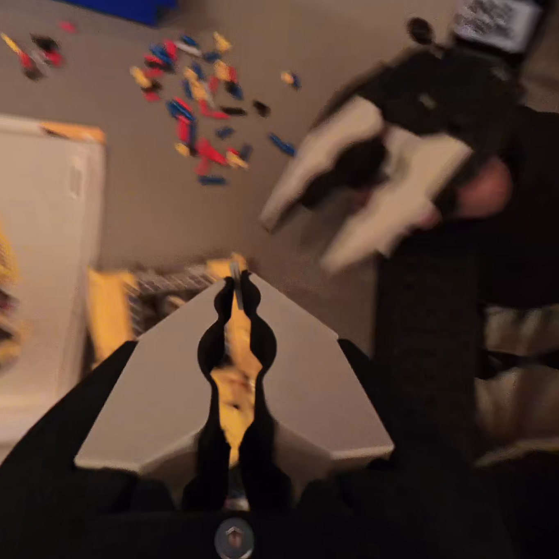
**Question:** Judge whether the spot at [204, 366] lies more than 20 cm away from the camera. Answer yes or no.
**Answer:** no

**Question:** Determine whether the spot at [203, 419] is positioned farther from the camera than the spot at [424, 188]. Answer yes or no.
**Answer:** no

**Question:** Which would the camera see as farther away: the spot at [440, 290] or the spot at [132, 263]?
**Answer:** spot at [440, 290]

